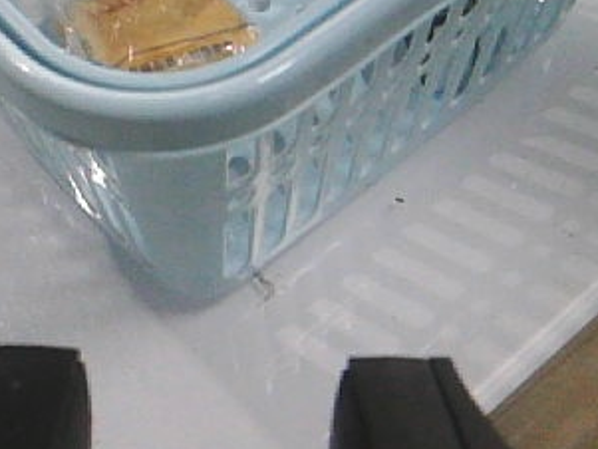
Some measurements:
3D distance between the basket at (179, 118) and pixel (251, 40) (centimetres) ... 19.2
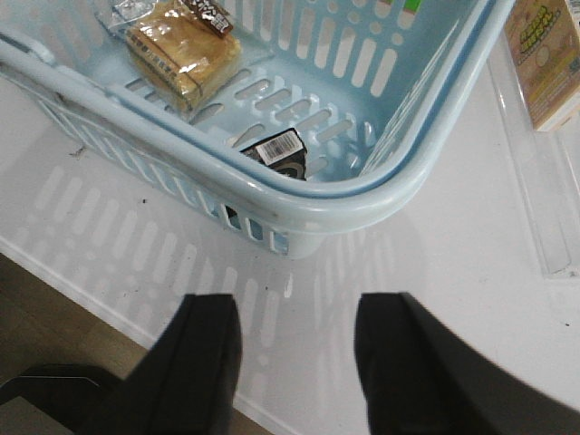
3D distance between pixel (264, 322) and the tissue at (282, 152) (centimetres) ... 13.1
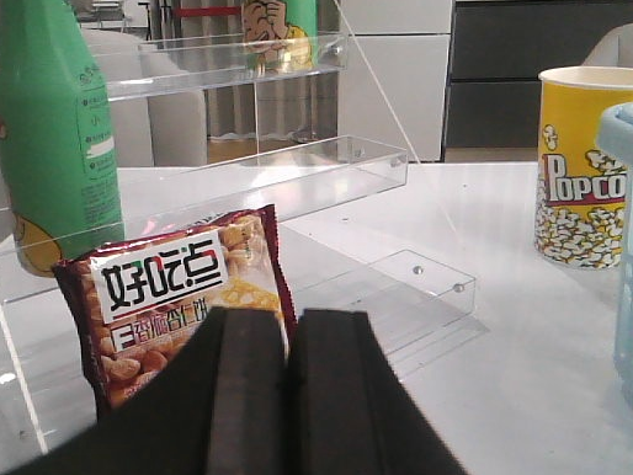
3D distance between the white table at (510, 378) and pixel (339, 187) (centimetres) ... 19.0
